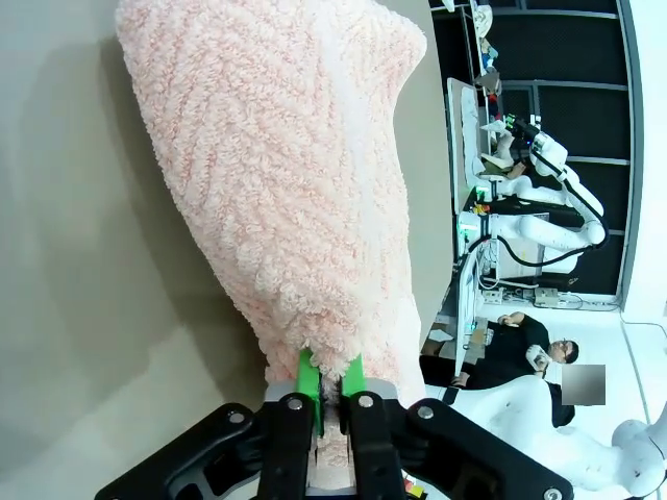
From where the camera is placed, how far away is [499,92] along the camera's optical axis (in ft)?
12.019

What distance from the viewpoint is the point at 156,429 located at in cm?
14.1

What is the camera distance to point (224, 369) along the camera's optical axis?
0.181m

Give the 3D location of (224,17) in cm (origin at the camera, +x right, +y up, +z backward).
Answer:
(-3.3, 7.2, -9.5)

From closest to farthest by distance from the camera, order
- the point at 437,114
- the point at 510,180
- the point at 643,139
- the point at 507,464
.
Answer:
the point at 507,464 → the point at 437,114 → the point at 510,180 → the point at 643,139

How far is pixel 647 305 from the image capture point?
342.7cm

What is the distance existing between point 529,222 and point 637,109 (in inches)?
121.45

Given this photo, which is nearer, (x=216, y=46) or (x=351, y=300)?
(x=216, y=46)

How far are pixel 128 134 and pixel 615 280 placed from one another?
5193mm

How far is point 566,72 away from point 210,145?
14.732 ft

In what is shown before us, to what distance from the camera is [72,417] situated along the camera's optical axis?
0.105 m

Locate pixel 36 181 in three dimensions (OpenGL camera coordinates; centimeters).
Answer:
(-9.5, 2.4, -9.4)

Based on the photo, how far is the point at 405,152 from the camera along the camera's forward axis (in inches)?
17.21

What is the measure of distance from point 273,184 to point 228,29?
52 mm

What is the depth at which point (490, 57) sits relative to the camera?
11.217 feet

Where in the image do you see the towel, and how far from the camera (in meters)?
[281,198], 0.118 meters

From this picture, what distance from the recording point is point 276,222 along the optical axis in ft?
0.389

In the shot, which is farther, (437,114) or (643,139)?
(643,139)
